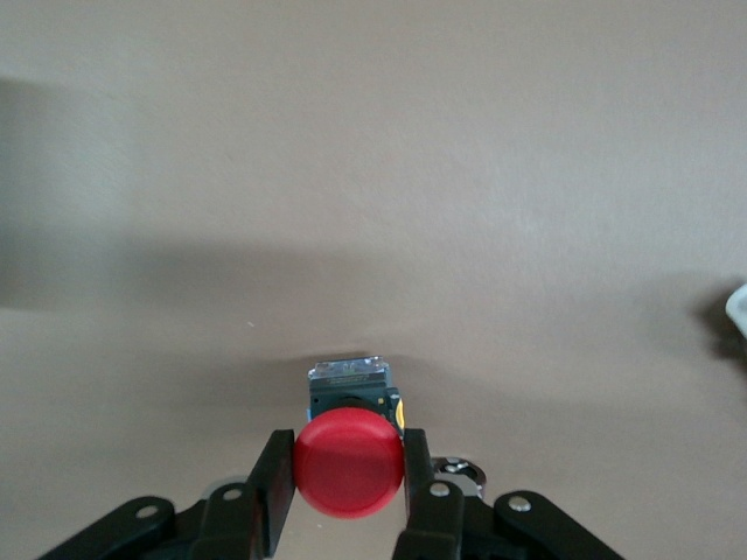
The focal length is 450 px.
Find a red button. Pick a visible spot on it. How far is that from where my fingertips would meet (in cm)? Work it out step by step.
Where the fingertips would meet: at (348, 455), depth ≈ 16.4 cm
Red button: at (348, 460), depth ≈ 14.1 cm
Ahead = object depth - fingertip depth = 14.1 - 16.4 = -2.3 cm
Right of the fingertips ≈ 0.1 cm
Down from the fingertips ≈ -0.7 cm
Total distance = √(ahead² + right² + down²) = √((-2.3)² + 0.1² + (-0.7)²) = 2.4 cm
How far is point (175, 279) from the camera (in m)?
0.23
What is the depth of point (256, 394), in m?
0.23
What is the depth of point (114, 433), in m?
0.23
